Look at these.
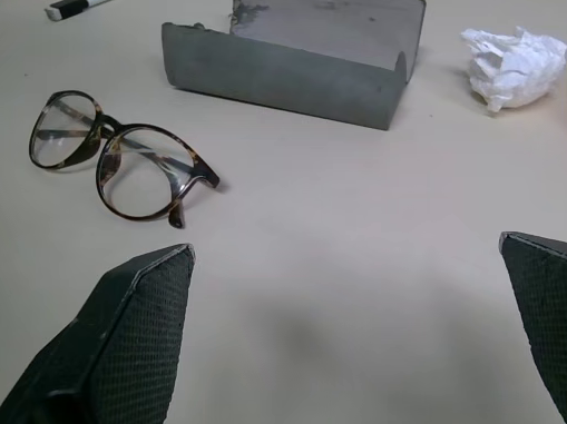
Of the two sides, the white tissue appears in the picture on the right.
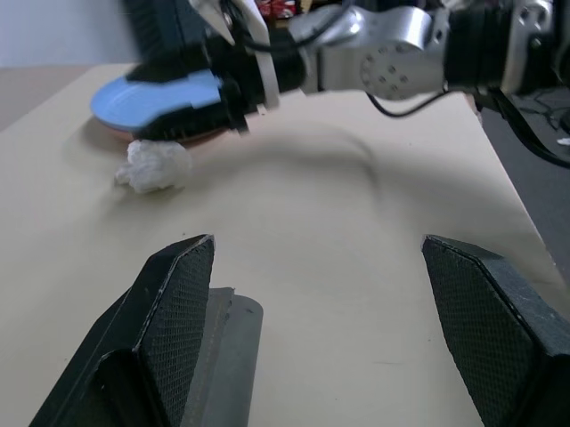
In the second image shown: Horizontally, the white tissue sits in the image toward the left.
